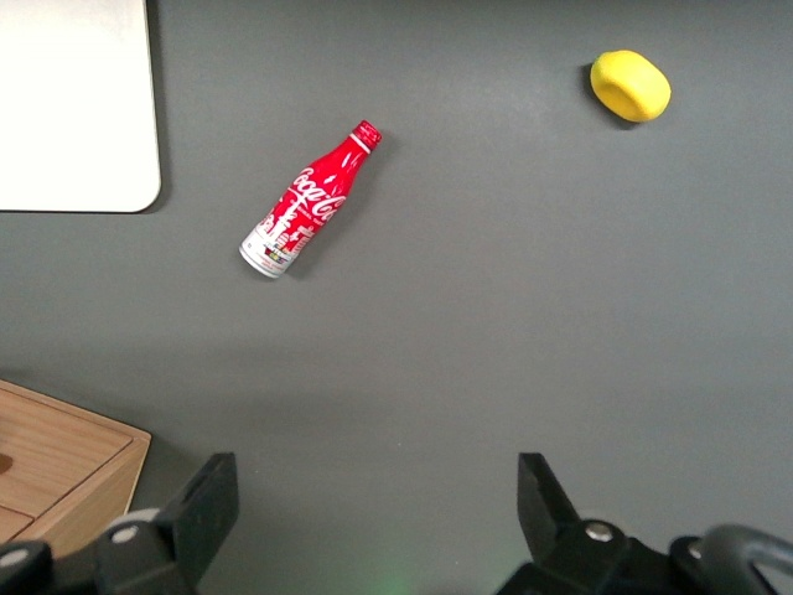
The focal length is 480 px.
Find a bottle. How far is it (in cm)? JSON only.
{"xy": [317, 192], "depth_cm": 47.5}
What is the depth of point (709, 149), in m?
0.520
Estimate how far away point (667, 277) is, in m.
0.546
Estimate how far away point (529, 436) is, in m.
0.583
